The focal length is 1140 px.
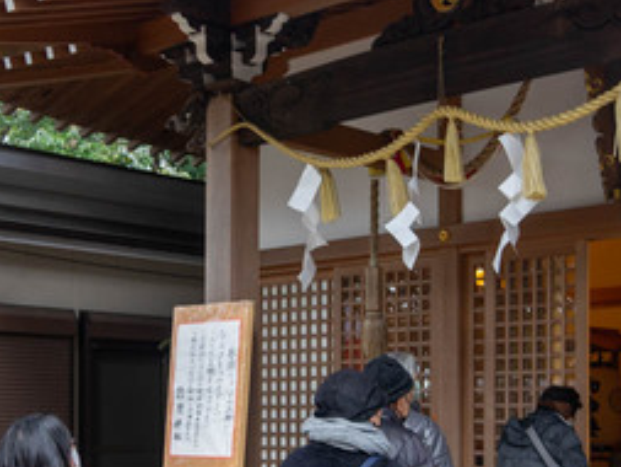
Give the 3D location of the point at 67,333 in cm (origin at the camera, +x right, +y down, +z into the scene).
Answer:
(-222, 91, 1035)

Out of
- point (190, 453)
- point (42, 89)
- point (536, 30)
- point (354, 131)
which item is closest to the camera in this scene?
point (536, 30)

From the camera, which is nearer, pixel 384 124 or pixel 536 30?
pixel 536 30

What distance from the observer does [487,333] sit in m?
7.90

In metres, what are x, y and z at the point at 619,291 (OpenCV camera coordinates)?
(3.06, 0.57, 11.20)

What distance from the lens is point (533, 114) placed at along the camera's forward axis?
7882mm

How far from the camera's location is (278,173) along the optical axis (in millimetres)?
9429

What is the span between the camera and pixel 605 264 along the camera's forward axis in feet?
36.8

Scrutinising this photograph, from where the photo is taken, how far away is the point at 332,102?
644 cm

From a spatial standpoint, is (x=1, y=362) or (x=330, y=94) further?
(x=1, y=362)

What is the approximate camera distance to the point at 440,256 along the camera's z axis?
8.17 m

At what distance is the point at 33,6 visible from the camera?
6.46 metres

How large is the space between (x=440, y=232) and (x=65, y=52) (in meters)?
2.86

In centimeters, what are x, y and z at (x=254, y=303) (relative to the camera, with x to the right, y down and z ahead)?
(-33, 41, 656)

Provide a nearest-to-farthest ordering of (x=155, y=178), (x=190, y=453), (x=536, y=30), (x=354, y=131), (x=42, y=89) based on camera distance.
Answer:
(x=536, y=30)
(x=190, y=453)
(x=354, y=131)
(x=42, y=89)
(x=155, y=178)

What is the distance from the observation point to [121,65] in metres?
8.47

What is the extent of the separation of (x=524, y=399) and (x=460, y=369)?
52 cm

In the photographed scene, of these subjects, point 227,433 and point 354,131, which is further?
point 354,131

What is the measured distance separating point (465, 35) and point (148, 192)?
6.05 m

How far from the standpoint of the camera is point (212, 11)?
6751 mm

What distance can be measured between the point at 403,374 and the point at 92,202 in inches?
261

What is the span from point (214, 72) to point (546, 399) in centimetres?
274

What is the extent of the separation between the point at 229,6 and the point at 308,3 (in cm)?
59
